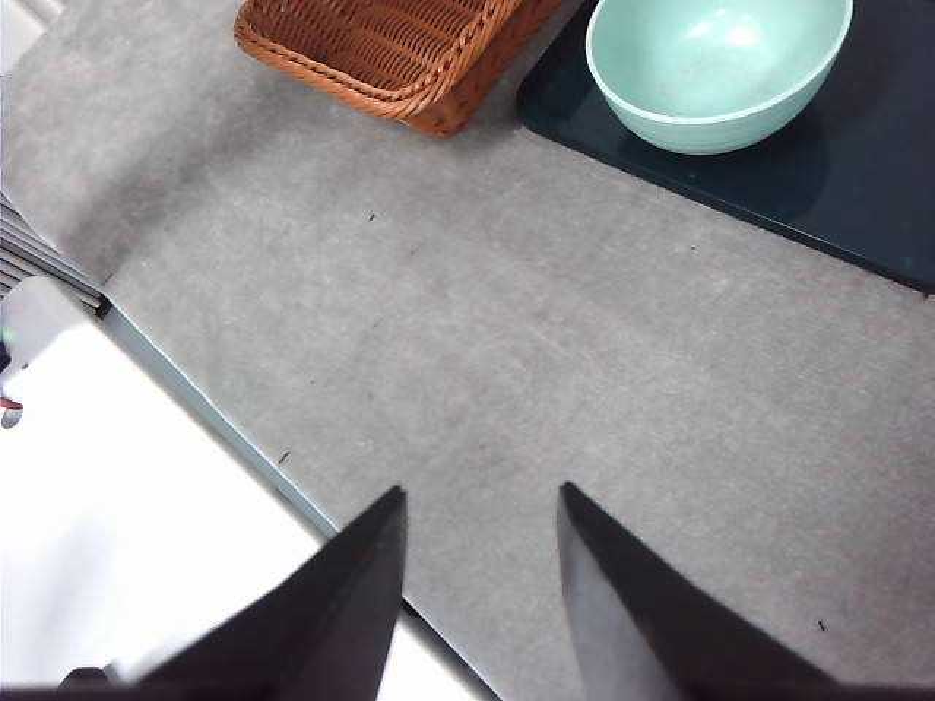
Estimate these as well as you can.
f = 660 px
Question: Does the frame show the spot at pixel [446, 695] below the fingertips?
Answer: Yes.

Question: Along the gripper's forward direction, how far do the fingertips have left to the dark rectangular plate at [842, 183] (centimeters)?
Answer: Still 22 centimeters.

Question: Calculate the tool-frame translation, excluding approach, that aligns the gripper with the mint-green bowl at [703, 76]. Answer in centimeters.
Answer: Move 13 centimeters right and 8 centimeters up.

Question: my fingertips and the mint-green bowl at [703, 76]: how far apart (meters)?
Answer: Close to 0.33 meters.

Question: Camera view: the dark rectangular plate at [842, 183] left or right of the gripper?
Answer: Hmm, right.

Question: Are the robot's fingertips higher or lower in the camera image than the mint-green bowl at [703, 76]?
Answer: In the camera image, the robot's fingertips appear lower than the mint-green bowl at [703, 76].

